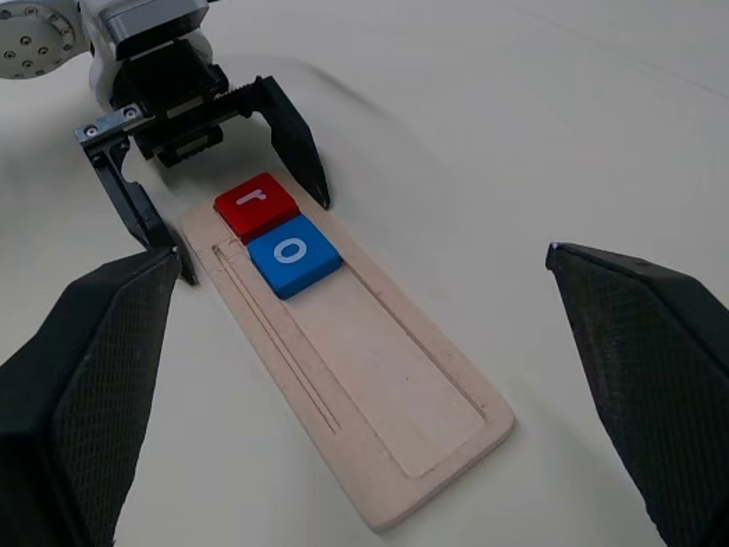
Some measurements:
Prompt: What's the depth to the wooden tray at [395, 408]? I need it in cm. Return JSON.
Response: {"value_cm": 19.3}

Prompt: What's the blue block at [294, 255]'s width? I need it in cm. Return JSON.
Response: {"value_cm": 3.2}

